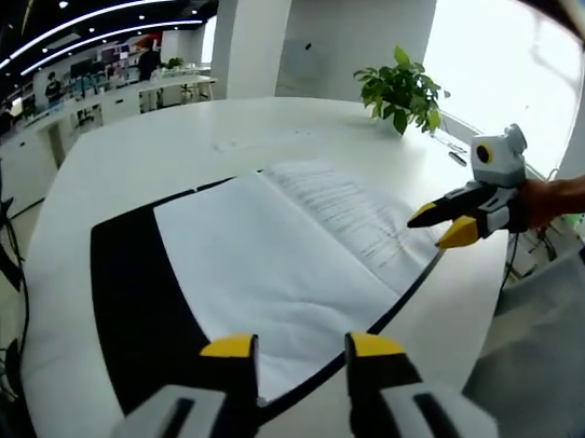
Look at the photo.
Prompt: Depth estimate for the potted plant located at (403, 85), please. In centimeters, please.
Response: 70.6 centimeters

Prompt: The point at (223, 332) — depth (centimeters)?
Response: 17.8 centimeters

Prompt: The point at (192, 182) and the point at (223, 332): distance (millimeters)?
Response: 264 millimeters

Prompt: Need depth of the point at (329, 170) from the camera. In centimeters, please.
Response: 43.1 centimeters

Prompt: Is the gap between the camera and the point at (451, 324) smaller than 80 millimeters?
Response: No

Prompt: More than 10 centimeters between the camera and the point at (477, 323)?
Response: Yes

